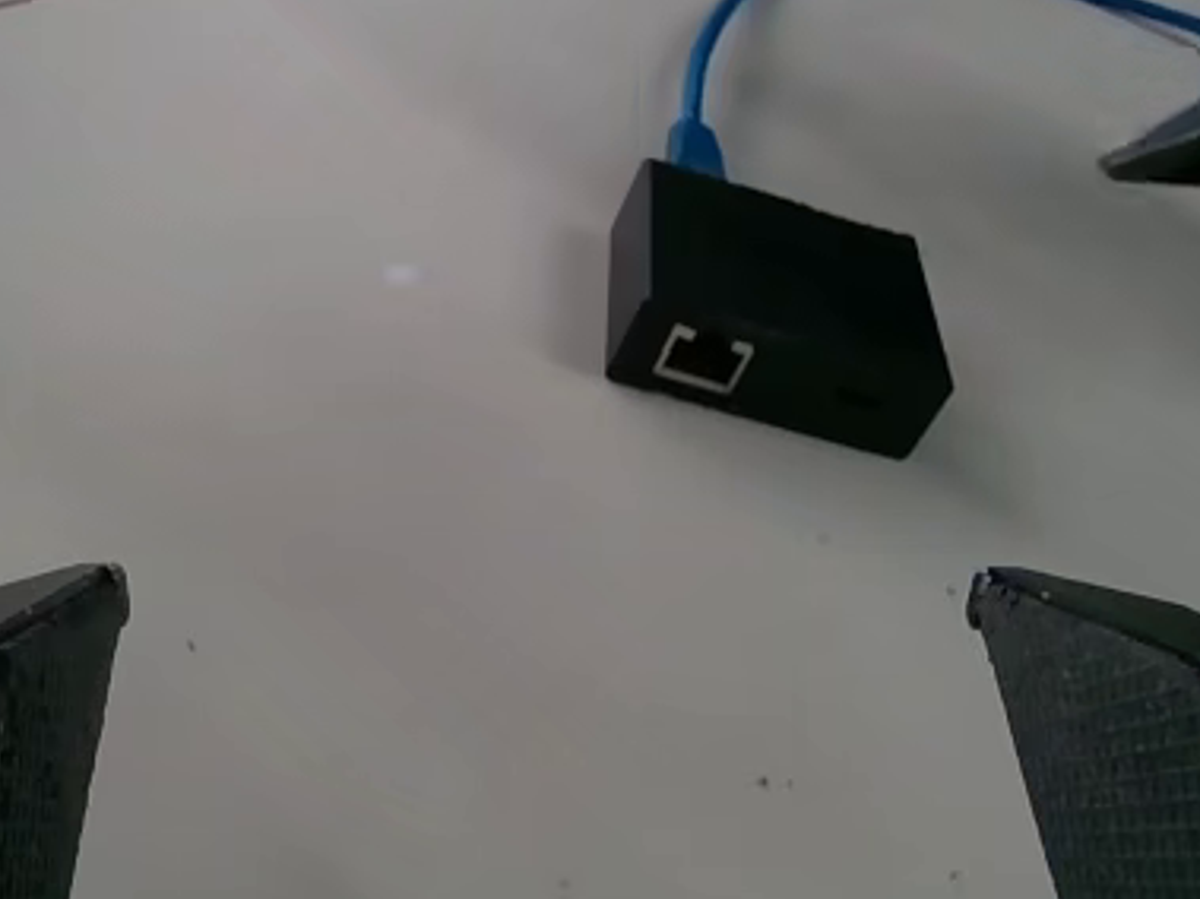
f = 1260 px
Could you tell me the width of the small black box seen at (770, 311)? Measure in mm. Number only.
57
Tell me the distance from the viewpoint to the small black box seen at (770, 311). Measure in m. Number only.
0.203
